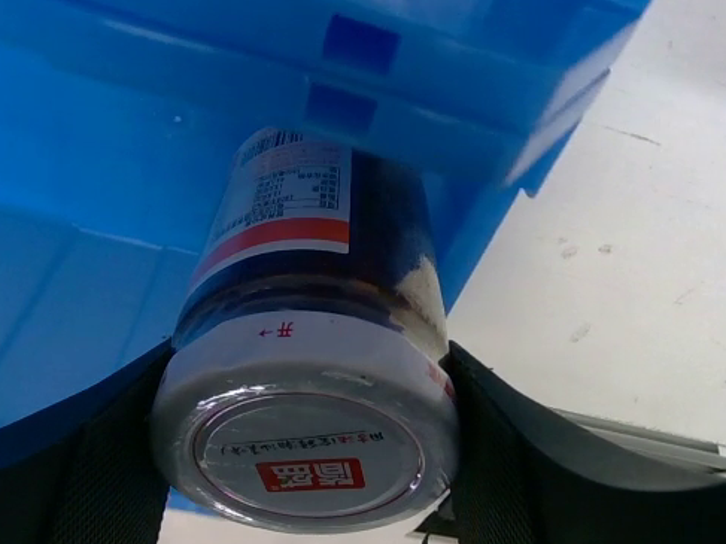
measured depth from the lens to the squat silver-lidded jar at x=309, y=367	9.6cm
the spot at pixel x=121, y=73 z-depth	9.1cm
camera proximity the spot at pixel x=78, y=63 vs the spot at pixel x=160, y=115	the spot at pixel x=78, y=63
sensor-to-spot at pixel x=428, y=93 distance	9.3cm
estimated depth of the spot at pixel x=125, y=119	21.1cm
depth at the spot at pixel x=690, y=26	19.2cm
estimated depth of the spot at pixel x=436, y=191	19.9cm
